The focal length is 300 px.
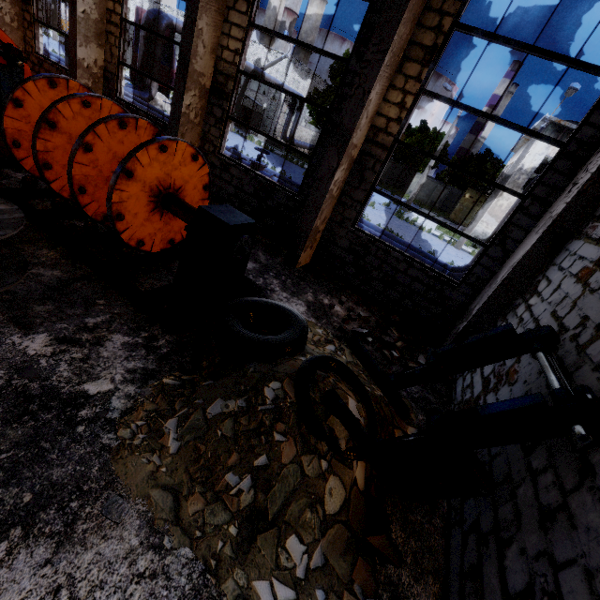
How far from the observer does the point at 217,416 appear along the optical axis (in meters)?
3.17

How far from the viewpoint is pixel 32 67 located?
11195 mm

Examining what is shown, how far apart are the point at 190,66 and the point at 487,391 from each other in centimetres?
940

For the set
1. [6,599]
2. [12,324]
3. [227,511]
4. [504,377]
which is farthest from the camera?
[504,377]

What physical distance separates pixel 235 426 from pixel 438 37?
24.6ft

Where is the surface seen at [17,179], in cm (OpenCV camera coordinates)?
(-569, -243, 604)

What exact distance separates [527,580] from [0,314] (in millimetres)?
5570

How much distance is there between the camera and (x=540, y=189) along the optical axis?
5.61 meters

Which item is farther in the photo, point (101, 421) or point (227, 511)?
point (101, 421)

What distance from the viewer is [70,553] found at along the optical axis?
7.16ft

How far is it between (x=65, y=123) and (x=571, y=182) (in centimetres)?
866

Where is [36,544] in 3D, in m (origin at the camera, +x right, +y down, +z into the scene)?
(-1.91, 1.76, 2.17)

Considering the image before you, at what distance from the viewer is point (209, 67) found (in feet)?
25.5

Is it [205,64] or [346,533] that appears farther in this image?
[205,64]

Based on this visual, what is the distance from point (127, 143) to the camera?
488 cm

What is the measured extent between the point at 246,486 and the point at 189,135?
8.83 meters

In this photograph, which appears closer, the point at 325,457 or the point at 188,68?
the point at 325,457

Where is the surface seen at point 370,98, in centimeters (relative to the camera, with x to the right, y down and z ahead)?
(138, -393, 587)

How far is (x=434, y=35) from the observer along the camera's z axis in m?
5.65

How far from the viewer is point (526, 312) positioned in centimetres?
488

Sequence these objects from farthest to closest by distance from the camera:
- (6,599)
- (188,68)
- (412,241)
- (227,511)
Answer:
(412,241) > (188,68) > (227,511) > (6,599)

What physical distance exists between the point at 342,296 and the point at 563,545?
5452 millimetres

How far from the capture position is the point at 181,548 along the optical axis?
7.92ft
